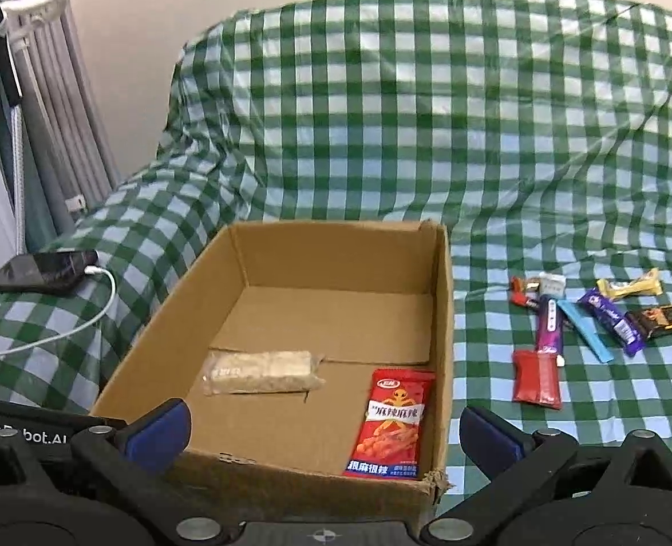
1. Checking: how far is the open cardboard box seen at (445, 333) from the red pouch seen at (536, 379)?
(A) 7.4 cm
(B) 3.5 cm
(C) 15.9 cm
(C)
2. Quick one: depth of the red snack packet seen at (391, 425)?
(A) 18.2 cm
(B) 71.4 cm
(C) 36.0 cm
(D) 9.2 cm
(C)
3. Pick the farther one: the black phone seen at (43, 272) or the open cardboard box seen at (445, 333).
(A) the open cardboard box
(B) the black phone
(B)
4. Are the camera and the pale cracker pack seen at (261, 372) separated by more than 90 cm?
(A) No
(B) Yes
(A)
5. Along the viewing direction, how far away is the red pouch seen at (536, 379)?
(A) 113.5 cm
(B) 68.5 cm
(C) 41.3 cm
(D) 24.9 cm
(C)
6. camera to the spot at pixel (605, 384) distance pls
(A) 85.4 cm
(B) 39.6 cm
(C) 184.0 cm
(B)
